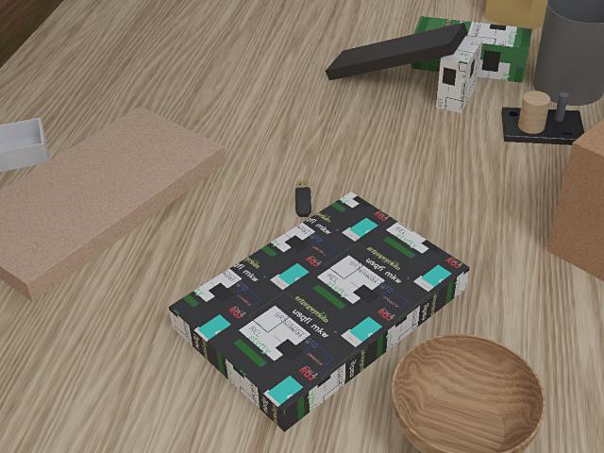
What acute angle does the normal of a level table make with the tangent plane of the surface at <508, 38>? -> ~90°
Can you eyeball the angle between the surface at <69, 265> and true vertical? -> ~0°
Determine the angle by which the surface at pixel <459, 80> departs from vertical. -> ~0°
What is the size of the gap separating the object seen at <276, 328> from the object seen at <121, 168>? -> ~12.2 cm
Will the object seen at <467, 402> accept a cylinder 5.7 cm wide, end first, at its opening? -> yes
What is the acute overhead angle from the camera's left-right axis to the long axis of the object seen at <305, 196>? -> ~89°
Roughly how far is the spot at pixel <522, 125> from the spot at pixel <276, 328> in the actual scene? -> ~39.6 cm
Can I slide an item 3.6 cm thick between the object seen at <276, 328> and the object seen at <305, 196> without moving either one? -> no
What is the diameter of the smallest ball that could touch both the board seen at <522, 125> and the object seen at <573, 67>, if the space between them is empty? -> ~2.1 cm
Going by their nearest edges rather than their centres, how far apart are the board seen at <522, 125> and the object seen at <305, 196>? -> ~22.6 cm
